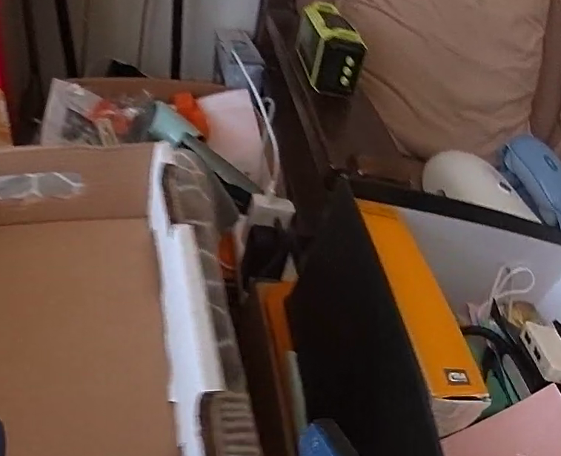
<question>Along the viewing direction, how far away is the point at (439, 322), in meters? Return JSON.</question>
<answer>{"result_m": 0.213}</answer>
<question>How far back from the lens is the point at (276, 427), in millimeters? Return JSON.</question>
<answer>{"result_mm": 278}</answer>
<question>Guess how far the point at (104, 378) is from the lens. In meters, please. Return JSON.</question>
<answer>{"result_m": 0.213}</answer>
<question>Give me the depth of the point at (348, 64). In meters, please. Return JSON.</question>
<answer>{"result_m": 0.544}</answer>
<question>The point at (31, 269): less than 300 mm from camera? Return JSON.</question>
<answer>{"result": true}</answer>
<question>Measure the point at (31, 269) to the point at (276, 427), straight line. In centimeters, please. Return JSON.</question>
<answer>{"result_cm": 18.9}</answer>
